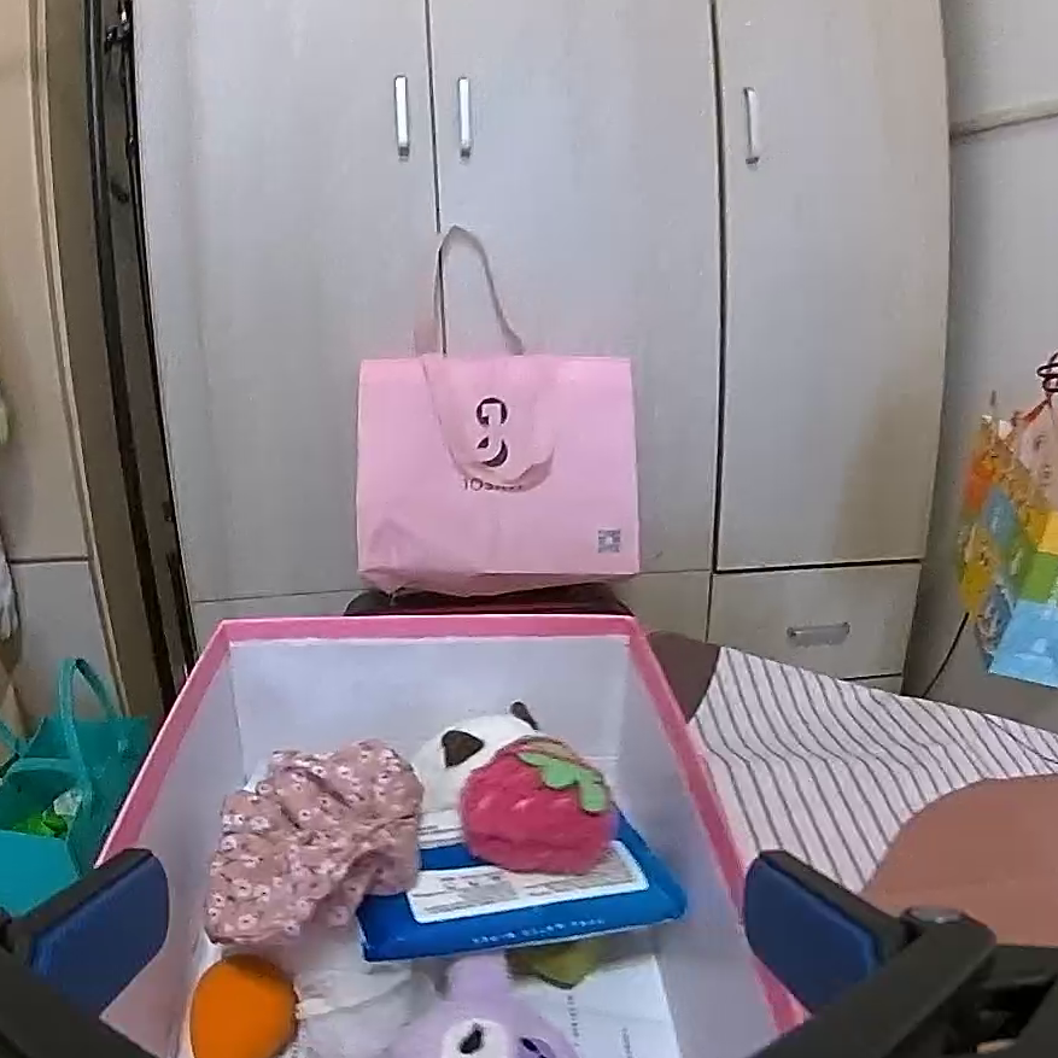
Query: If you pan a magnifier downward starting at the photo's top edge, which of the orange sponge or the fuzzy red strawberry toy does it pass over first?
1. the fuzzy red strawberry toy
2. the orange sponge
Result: 1
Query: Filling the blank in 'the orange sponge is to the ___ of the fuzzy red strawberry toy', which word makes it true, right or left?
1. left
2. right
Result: 1
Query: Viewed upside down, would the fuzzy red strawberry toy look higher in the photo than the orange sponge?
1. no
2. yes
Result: 1
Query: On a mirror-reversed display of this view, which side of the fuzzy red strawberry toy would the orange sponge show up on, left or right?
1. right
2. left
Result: 1
